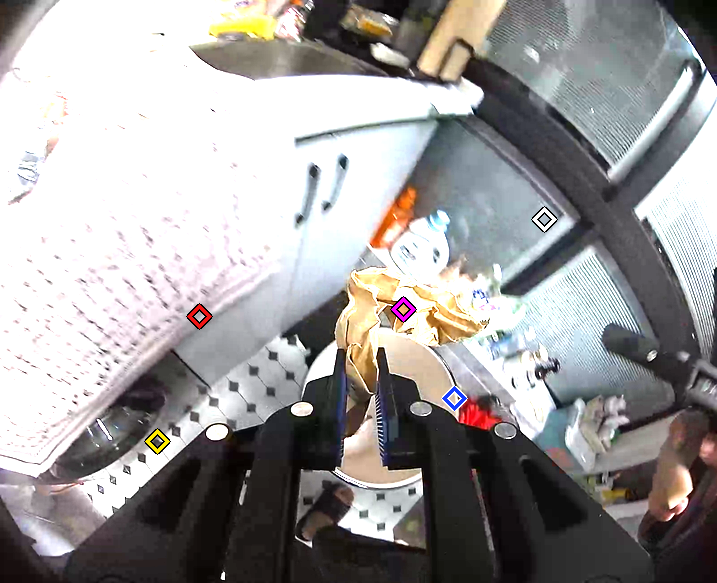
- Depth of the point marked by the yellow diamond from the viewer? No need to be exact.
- Looks like 68 cm.
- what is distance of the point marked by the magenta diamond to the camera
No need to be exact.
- The camera is 13 cm from the point marked by the magenta diamond.
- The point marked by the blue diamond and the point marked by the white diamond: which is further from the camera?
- The point marked by the white diamond is farther.
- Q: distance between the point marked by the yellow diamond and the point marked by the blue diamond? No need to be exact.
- roughly 100 cm
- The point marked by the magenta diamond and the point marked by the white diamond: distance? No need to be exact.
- Somewhere around 70 cm.
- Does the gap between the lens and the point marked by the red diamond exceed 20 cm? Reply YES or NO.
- YES
